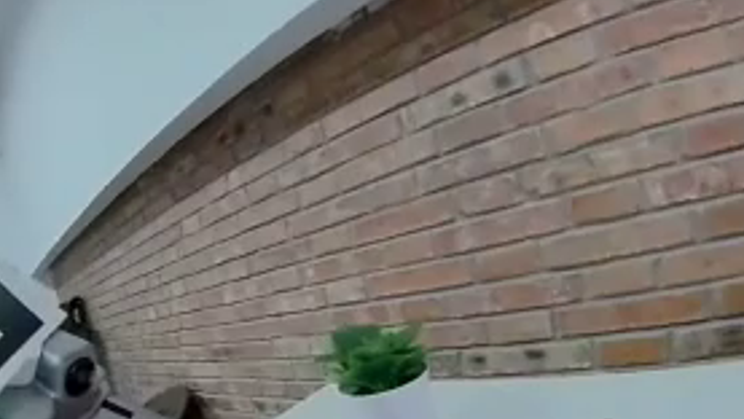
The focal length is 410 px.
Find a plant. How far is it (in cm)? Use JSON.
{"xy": [372, 361], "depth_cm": 42.8}
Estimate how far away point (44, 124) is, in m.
1.672
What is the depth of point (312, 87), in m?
0.857
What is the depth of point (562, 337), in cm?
65.0
